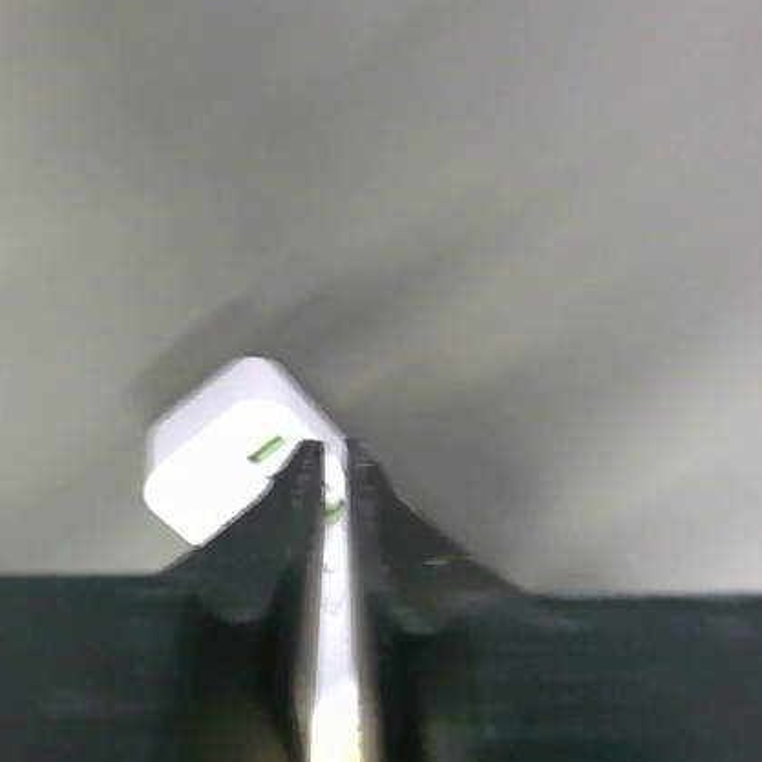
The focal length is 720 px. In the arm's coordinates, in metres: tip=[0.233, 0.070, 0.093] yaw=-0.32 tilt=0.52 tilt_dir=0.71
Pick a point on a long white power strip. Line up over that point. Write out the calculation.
Long white power strip: at (229, 437)
Where the gripper would land: (261, 318)
Error right in the picture ≈ -0.015 m
Error up in the picture ≈ -0.024 m
Picture right, in the arm's axes = (cos(yaw), sin(yaw)) = (cos(-0.32), sin(-0.32)) = (0.949, -0.315)
Picture up, in the arm's axes = (-sin(yaw), cos(yaw)) = (0.315, 0.949)
Move = error right · picture right + error up · picture up = -0.015 · (0.949, -0.315) + (-0.024) · (0.315, 0.949) = (-0.022, -0.018) m
New position = tip + move = (0.233, 0.070) + (-0.022, -0.018) = (0.211, 0.052) m
Length of the move = √((-0.022)² + (-0.018)²) = 0.028 m
Lined up before the move (within 0.02 m)? 0.028 ≥ 0.02, so no
